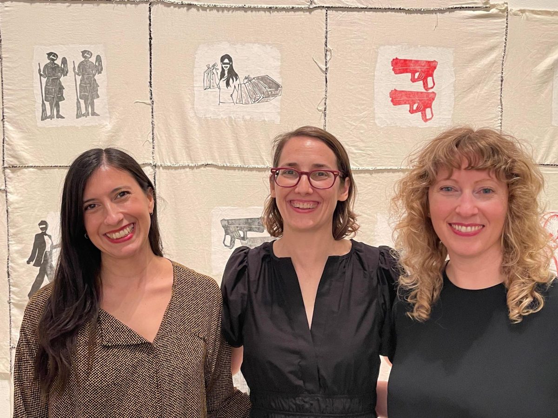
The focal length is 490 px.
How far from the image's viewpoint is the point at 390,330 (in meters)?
1.52

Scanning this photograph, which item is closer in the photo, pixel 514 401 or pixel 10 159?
pixel 514 401

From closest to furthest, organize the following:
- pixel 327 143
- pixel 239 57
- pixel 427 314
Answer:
pixel 427 314 → pixel 327 143 → pixel 239 57

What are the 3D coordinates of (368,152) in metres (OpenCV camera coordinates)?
(0.47, -0.30, 2.55)

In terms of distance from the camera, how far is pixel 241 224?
2578 mm

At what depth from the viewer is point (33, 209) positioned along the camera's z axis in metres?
2.53

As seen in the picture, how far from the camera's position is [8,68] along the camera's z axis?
2475 millimetres

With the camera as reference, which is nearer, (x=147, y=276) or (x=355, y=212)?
(x=147, y=276)

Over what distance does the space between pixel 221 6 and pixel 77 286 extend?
1.65 meters

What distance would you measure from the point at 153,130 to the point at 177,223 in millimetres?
495

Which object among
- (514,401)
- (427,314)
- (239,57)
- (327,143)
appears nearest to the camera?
(514,401)

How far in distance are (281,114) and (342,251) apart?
110 cm

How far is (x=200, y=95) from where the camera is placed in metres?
2.49

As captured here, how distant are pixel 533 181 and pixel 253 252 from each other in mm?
892

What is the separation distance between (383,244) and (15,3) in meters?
2.26

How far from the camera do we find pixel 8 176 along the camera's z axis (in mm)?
2510

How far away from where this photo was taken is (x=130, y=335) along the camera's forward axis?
137 centimetres

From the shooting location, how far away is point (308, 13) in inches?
96.6

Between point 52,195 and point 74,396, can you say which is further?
point 52,195

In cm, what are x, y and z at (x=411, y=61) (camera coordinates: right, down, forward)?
(69, -77, 252)

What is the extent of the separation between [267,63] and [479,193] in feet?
5.03

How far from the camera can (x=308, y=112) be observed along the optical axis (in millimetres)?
2516

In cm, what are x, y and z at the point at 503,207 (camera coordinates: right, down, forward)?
(59, 0, 127)
